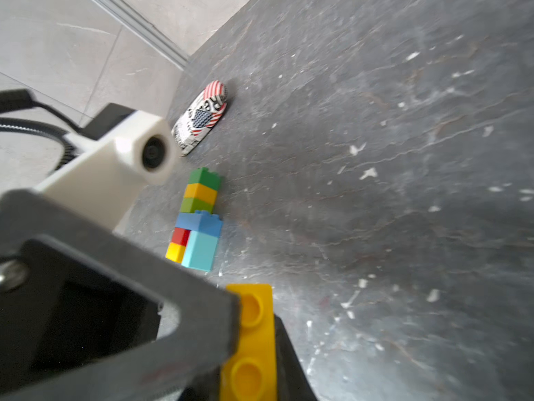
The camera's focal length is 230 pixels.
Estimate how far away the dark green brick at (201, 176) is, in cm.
30.7
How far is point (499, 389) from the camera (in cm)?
9.9
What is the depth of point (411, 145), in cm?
15.5
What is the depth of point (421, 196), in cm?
14.1
